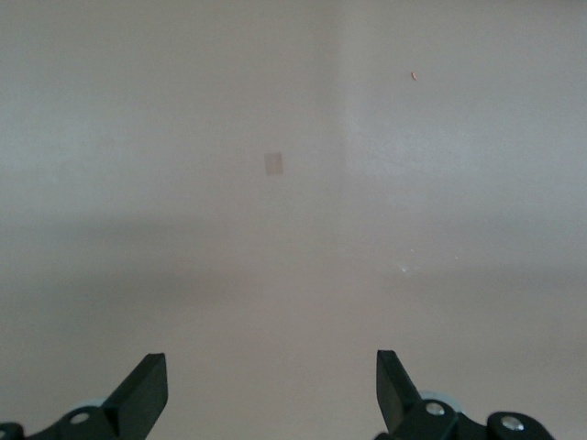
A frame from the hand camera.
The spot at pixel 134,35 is 0.0 inches above the floor.
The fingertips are 13.4 inches off the floor.
